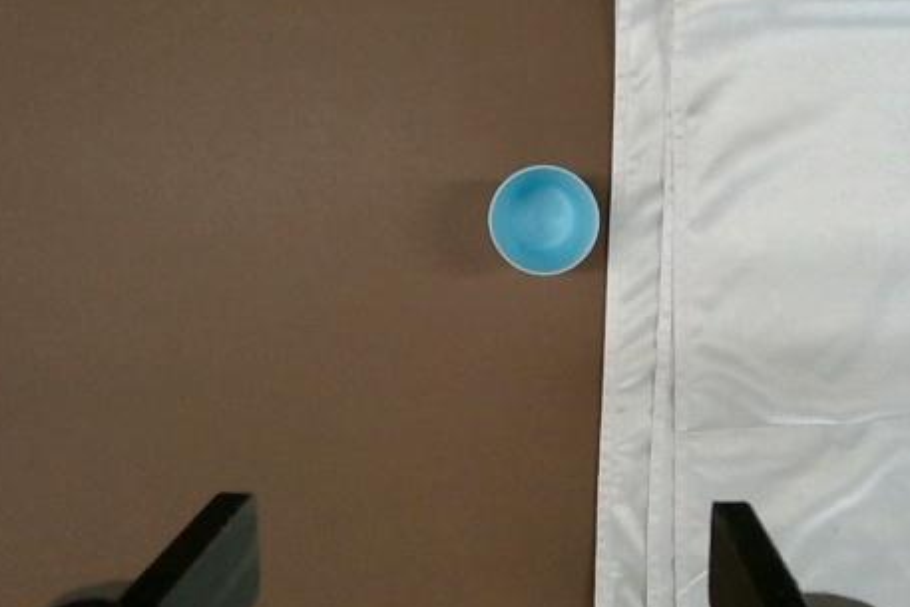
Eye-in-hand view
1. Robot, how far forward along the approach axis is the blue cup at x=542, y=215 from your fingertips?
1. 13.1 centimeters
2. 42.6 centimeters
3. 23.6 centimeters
2.
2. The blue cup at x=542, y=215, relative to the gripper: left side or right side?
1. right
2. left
1.
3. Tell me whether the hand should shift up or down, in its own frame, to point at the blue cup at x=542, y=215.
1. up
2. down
1.
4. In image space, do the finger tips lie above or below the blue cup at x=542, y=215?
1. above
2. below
2.
